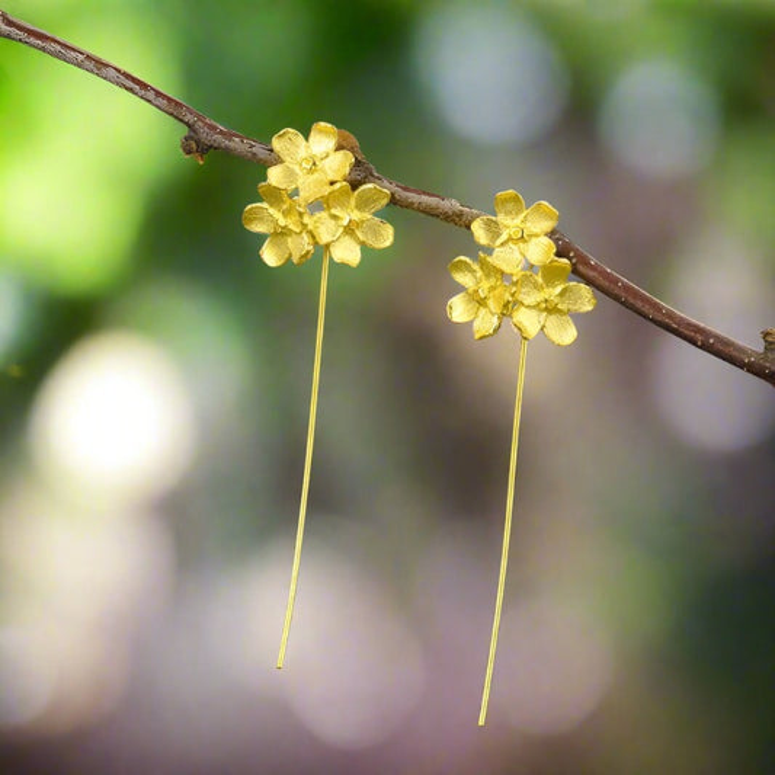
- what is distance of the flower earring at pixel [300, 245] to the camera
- 16.4 cm
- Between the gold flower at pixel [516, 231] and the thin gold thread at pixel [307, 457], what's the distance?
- 3.6 cm
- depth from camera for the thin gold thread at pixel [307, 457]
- 16.2 cm
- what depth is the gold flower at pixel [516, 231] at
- 16.2 cm
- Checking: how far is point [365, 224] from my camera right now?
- 16.5 cm
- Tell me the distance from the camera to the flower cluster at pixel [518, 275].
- 16.4 cm
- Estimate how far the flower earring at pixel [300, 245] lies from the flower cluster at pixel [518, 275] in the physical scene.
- 2.6 cm
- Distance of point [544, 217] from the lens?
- 16.1 cm
